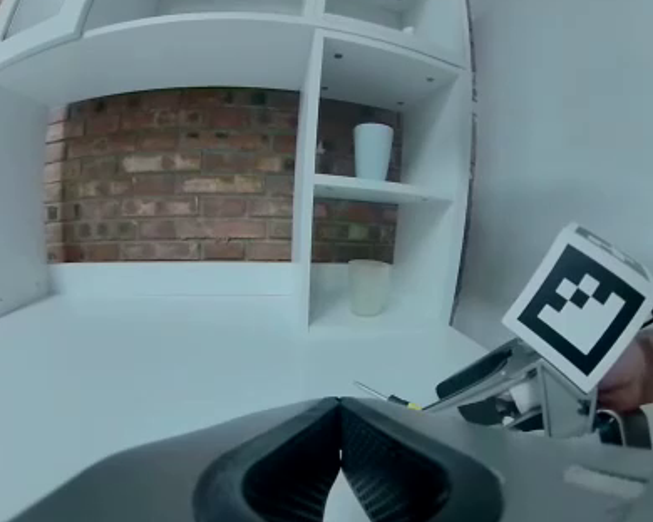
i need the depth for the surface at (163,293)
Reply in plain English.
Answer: About 56.2 cm from the camera.
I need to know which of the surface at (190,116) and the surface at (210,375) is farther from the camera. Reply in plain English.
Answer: Farther: the surface at (190,116)
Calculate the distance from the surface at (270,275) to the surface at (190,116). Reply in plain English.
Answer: Just about 47.6 cm.
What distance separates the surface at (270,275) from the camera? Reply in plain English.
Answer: Somewhere near 61.1 cm.
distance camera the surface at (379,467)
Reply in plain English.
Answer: I'd estimate 7.3 cm.
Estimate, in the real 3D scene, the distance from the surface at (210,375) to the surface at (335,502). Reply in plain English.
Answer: Approximately 21.2 cm.
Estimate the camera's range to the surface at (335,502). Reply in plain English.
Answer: Close to 14.1 cm.
